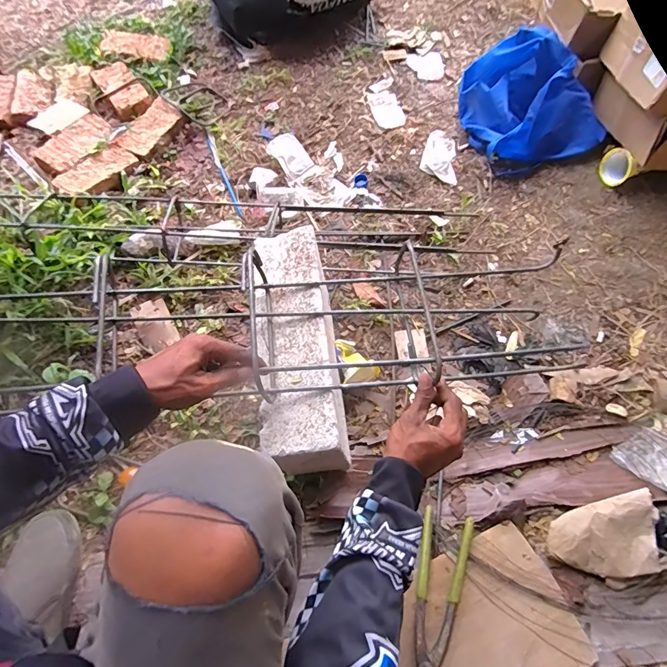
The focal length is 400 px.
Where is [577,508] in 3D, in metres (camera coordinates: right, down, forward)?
(0.361, 0.259, 0.594)

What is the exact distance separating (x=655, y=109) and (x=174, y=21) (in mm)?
1171

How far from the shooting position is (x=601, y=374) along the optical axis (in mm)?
716

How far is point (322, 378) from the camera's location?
521 millimetres

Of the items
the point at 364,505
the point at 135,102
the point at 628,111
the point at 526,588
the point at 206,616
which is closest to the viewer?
the point at 206,616

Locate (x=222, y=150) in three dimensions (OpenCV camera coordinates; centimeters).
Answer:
(-25.6, -42.2, 92.2)

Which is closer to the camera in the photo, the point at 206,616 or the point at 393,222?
the point at 206,616

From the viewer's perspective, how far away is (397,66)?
1029 millimetres

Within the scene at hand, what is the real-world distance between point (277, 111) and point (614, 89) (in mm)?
731

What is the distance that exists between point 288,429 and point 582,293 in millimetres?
638

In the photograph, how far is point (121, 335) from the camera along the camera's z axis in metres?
0.751

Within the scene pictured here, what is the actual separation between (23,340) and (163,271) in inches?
10.23

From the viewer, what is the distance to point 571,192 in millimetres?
866

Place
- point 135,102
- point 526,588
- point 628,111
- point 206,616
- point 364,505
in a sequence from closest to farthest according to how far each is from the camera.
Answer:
point 206,616, point 364,505, point 526,588, point 628,111, point 135,102

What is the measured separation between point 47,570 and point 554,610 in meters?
0.691

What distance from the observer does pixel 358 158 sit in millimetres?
938

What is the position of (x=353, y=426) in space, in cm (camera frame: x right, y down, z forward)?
(3.5, 16.2, 70.1)

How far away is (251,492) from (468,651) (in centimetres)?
46.7

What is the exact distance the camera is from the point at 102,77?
3.149 feet

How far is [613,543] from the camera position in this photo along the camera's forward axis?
1.822 feet

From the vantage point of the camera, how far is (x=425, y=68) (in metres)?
1.033

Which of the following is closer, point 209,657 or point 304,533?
point 209,657

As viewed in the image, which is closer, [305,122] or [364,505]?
[364,505]
